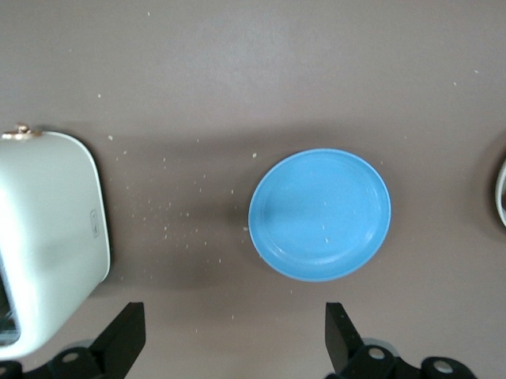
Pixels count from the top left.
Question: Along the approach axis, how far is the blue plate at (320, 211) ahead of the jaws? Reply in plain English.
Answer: 281 mm or so.

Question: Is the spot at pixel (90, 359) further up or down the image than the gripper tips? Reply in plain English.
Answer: In the image, the spot at pixel (90, 359) appears further down.

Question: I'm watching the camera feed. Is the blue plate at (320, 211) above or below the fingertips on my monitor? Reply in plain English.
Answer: The blue plate at (320, 211) appears above the fingertips in the shot.

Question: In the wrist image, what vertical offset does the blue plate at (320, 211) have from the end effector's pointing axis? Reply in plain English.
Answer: 11 mm up in the tool frame.

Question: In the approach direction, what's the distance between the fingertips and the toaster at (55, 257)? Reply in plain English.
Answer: Still 161 mm.

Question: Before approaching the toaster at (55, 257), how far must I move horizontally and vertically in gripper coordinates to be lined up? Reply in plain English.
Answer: Move the gripper 205 mm left and 21 mm down.

